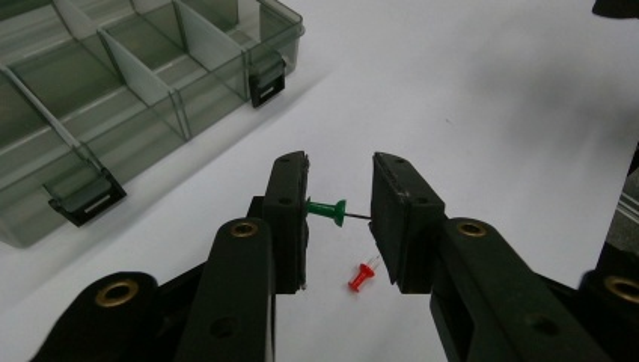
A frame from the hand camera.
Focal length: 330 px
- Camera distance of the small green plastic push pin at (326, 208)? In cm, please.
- Approximately 9.9 cm
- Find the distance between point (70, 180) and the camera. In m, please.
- Approximately 0.142 m
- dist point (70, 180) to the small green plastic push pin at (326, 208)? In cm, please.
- Approximately 11.9 cm
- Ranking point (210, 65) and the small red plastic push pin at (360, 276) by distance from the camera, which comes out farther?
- Point (210, 65)
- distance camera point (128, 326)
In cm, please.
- Approximately 5.4 cm
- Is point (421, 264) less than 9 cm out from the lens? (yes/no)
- Yes
